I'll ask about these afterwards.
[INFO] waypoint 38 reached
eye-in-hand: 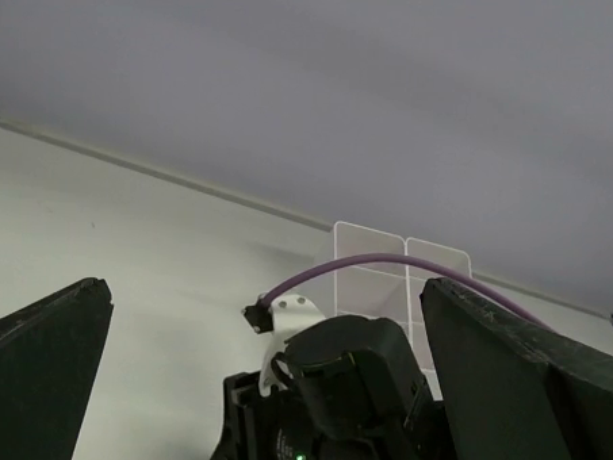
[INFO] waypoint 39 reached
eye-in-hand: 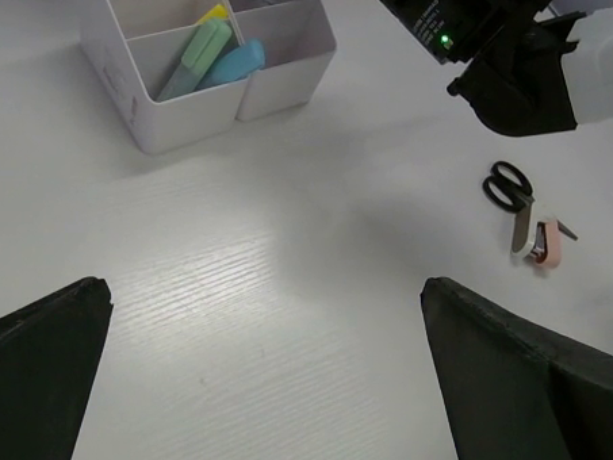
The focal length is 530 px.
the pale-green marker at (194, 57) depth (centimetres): 41.4
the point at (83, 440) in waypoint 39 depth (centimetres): 33.8
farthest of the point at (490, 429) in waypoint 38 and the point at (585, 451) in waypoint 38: point at (490, 429) in waypoint 38
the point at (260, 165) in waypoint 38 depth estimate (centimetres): 79.6
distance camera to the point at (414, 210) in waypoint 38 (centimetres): 86.3
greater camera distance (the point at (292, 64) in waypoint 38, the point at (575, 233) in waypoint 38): point at (575, 233) in waypoint 38
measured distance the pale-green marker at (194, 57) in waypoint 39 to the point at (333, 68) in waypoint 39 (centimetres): 20.3
